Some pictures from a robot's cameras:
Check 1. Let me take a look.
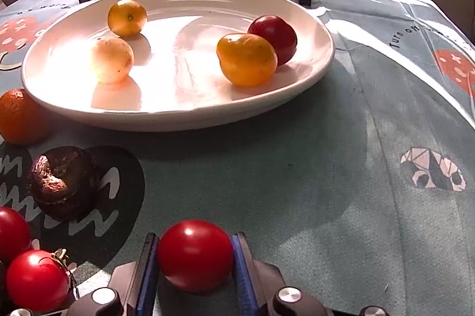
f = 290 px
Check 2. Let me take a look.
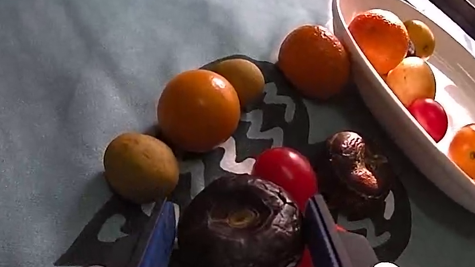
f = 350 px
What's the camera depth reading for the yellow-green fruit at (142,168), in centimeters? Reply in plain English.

The photo places the yellow-green fruit at (142,168) at a depth of 11.9 cm.

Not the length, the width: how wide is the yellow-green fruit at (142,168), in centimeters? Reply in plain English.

Side to side, the width of the yellow-green fruit at (142,168) is about 3.0 cm.

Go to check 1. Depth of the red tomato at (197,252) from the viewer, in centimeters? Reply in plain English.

The red tomato at (197,252) is at a depth of 10.4 cm.

